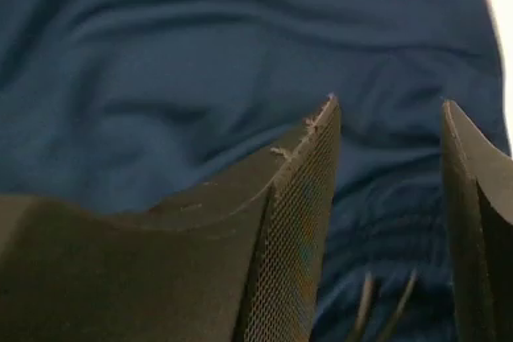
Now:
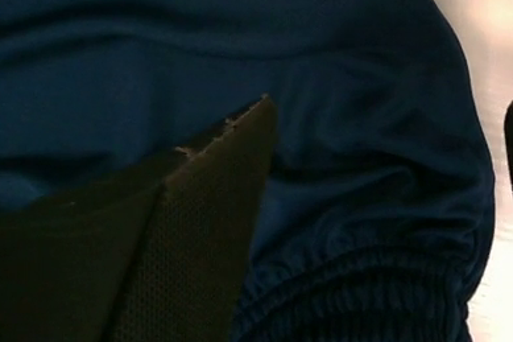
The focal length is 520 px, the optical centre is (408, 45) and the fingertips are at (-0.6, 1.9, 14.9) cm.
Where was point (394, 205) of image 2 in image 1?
[432, 177]
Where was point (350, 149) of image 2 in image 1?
[405, 129]
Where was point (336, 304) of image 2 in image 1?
[376, 249]
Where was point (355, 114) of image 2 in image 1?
[414, 100]
